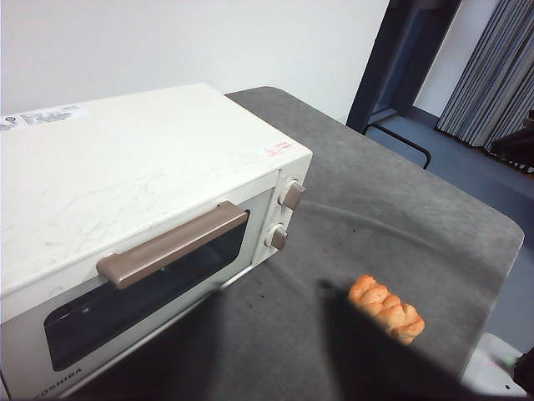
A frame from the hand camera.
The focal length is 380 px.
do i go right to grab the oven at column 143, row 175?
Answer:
No.
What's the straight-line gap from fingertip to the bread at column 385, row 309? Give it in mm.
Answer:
The gap is 437 mm.
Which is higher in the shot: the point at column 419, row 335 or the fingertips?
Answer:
In the shot, the fingertips appear higher than the point at column 419, row 335.
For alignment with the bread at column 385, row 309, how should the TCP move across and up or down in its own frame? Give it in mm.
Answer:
Move 152 mm to the right and 248 mm down.
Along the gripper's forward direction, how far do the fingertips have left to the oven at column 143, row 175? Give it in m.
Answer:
About 0.231 m, forward only.
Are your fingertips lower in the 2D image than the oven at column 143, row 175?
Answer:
Yes.
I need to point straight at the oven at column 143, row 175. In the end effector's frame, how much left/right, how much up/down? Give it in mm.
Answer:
To line the gripper up with the oven at column 143, row 175 in its own frame, it should move 121 mm to the left and 30 mm down.
